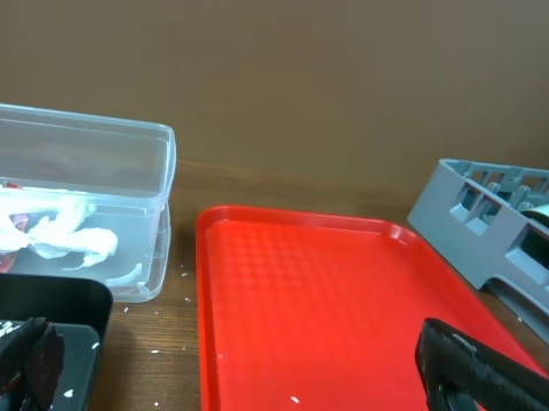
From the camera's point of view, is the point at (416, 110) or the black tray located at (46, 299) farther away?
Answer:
point at (416, 110)
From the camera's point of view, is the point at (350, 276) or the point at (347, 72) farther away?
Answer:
point at (347, 72)
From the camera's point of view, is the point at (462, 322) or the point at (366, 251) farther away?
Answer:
point at (366, 251)
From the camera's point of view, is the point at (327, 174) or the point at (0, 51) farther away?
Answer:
point at (327, 174)
